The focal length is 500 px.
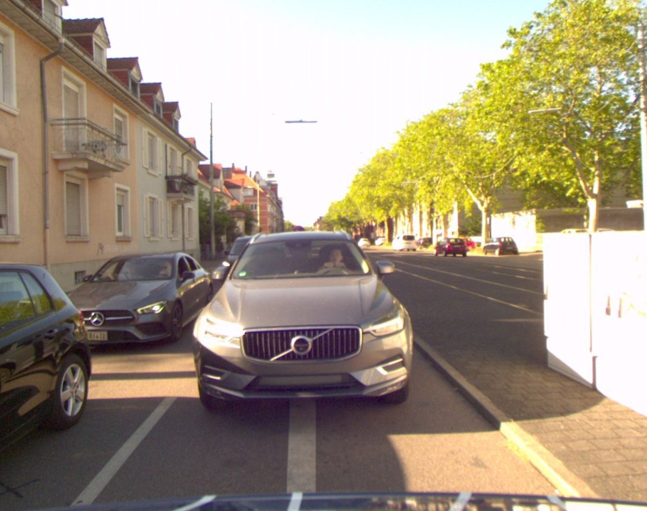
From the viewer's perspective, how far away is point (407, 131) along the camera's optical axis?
6067 cm

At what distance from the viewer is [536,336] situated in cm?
766

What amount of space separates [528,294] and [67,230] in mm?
13609

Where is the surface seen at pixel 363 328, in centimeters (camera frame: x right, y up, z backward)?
(30, -57, -395)

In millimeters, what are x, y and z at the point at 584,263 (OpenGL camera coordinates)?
(2326, -70, -4600)

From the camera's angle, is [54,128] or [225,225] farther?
[225,225]

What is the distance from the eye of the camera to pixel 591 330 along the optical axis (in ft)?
14.8

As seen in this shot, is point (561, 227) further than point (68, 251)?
Yes

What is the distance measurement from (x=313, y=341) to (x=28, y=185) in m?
12.2

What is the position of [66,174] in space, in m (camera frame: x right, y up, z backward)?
(-7.81, 2.46, -14.56)

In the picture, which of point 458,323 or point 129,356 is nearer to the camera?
point 129,356

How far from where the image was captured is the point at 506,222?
168 ft

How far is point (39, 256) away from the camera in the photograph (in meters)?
13.3

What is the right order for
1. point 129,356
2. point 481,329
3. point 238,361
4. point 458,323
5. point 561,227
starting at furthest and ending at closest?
point 561,227
point 458,323
point 481,329
point 129,356
point 238,361

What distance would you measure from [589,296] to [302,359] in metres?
2.65

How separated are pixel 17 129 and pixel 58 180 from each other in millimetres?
2400

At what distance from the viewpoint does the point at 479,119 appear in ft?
110

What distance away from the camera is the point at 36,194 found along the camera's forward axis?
13.2m

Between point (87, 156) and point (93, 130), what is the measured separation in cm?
85

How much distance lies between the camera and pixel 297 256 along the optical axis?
18.6 ft

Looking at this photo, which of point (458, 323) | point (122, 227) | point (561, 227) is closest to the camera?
point (458, 323)

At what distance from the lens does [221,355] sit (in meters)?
3.92

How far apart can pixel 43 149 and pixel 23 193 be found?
159cm
